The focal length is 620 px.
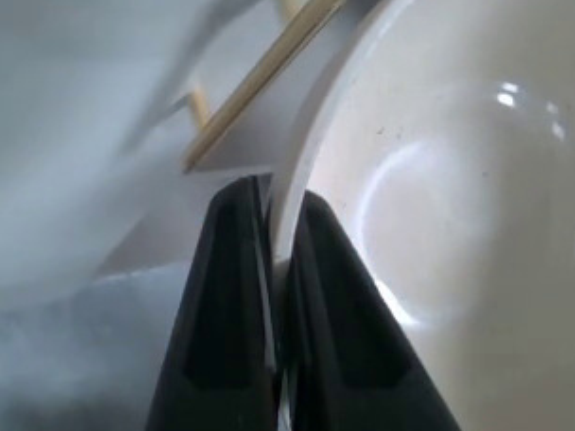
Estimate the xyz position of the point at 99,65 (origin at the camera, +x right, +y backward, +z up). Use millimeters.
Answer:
(-81, -263, 65)

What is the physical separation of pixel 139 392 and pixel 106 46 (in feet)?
2.280

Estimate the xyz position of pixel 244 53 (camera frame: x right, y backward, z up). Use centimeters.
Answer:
(-2.1, -30.6, 7.9)

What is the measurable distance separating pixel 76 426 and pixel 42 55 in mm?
679

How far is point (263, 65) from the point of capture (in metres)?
0.278

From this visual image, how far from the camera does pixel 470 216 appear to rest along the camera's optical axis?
171mm

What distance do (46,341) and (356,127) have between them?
76.1 cm

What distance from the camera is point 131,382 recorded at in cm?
85.0

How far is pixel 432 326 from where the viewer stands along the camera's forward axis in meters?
0.173

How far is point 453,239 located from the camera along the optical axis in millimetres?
171

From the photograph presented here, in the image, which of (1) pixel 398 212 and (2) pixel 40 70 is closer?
(1) pixel 398 212

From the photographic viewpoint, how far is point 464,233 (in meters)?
0.172

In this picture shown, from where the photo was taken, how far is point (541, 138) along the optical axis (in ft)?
0.555

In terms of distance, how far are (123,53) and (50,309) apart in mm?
636

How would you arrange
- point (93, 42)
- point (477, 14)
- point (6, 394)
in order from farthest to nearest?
point (6, 394)
point (93, 42)
point (477, 14)

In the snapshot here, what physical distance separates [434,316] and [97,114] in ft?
0.675

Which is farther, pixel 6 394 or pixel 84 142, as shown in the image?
pixel 6 394

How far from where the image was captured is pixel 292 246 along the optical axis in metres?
0.101

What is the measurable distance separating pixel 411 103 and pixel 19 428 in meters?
0.769

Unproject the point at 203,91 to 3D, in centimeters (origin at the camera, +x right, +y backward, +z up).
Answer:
(-4.5, -32.8, 6.5)

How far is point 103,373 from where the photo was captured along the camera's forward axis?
831mm

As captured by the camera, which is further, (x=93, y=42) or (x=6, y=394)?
(x=6, y=394)

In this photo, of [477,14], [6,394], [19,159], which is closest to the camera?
[477,14]
